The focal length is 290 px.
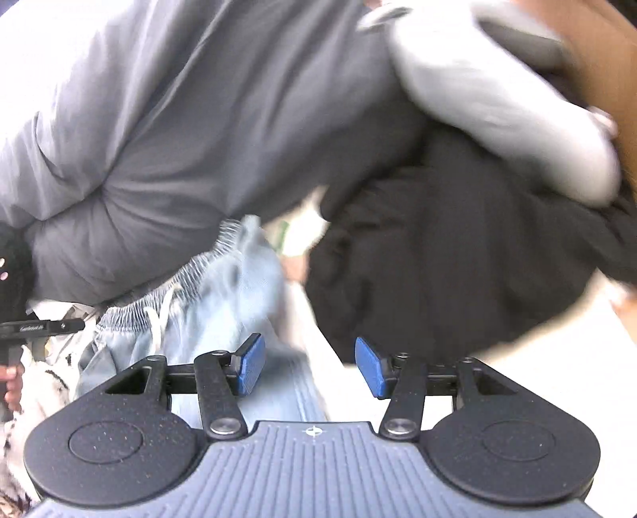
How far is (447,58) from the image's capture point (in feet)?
0.568

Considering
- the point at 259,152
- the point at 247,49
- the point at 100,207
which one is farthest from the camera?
the point at 100,207

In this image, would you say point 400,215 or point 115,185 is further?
point 115,185

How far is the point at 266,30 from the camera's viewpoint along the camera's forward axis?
0.229 meters

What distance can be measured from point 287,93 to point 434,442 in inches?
12.54

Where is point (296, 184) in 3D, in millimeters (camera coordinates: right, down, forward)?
(-23, -104, 352)

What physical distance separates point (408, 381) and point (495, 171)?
0.636 feet

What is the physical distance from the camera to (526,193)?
0.549 feet

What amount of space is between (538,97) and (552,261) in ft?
0.405

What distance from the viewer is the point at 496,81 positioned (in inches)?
6.11

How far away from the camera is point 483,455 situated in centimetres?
4.2

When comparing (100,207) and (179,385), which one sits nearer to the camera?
(179,385)

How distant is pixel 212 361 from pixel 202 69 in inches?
12.11

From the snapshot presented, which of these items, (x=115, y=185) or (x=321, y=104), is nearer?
(x=321, y=104)

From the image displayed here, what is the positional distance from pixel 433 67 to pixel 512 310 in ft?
0.663

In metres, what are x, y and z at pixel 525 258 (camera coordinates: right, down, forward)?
(0.145, -0.008, 0.166)

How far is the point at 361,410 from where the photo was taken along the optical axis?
0.228 metres

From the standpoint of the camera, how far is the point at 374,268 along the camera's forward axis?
0.267 m

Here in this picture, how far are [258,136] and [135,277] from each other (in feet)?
1.051

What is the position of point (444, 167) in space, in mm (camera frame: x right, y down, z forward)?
(114, -91, 233)

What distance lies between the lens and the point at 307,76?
0.260m

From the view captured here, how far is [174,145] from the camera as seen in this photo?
0.311 meters

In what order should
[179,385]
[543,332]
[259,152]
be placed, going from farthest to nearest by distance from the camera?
[259,152] → [543,332] → [179,385]
